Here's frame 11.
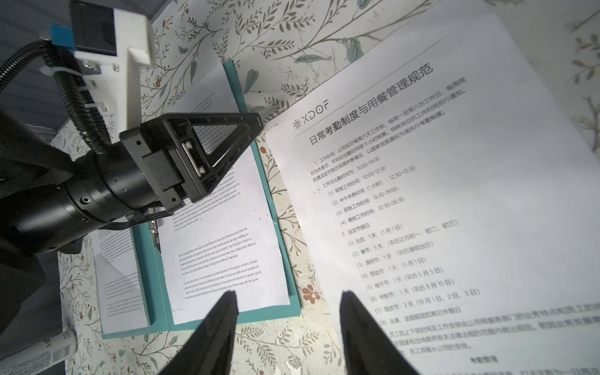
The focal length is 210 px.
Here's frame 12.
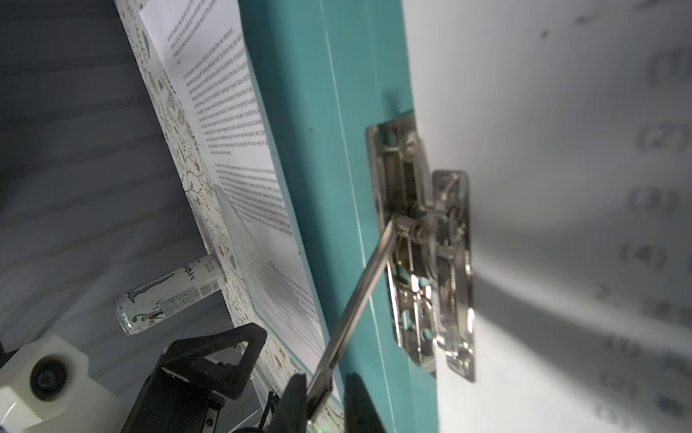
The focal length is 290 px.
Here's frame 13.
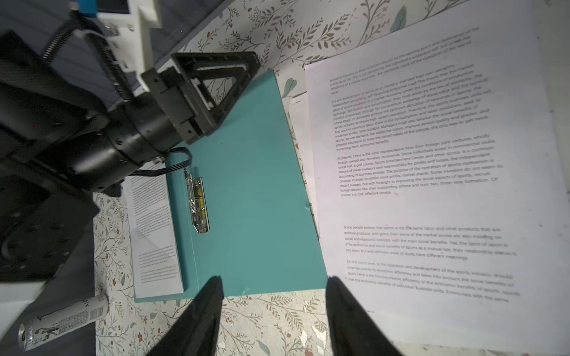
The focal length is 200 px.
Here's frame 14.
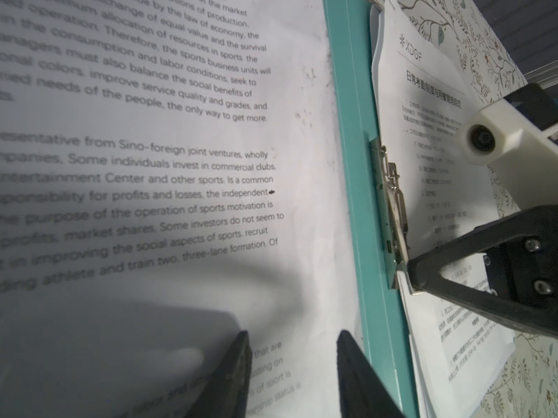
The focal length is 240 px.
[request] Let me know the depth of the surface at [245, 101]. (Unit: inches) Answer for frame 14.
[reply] 4.6
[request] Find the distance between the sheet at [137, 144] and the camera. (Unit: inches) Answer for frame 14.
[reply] 3.6
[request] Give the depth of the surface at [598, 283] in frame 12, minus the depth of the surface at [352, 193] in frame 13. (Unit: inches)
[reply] -7.3
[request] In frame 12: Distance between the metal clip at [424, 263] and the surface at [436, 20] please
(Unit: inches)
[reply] 2.5
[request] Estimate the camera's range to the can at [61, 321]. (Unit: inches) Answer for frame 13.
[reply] 18.2
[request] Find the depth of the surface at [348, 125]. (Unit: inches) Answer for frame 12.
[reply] 4.1
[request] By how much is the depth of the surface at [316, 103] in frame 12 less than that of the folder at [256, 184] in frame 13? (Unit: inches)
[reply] 8.2
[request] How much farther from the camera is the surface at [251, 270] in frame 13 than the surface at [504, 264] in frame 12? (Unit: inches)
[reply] 9.4
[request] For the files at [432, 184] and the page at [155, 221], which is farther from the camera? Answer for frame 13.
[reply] page
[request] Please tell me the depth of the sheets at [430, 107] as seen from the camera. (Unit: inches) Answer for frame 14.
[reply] 8.3
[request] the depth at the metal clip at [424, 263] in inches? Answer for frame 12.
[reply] 3.8
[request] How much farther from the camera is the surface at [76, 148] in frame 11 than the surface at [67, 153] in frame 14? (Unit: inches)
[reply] 17.7
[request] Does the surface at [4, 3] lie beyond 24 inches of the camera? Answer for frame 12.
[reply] No
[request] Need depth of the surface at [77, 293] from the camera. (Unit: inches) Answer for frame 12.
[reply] 17.5
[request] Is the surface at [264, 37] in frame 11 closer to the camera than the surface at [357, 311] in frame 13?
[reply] No
